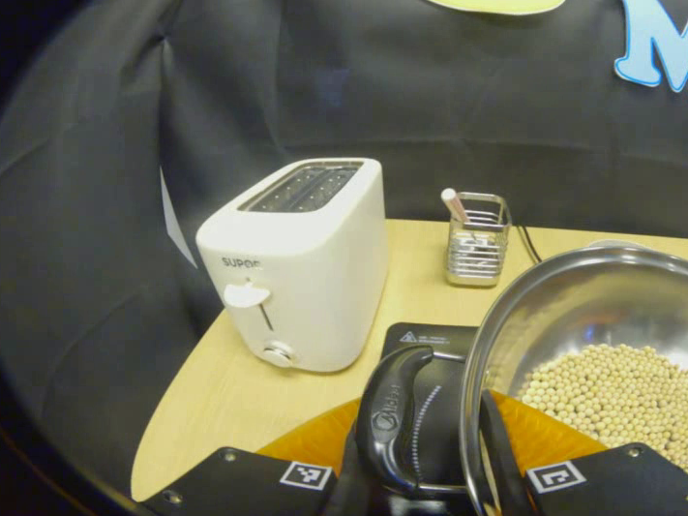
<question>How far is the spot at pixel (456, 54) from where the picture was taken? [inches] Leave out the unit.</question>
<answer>14.9</answer>
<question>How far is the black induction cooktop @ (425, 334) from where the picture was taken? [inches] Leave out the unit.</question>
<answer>10.5</answer>
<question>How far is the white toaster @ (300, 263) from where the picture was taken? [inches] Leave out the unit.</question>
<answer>8.2</answer>
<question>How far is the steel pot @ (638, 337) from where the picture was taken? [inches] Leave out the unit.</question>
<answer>6.4</answer>
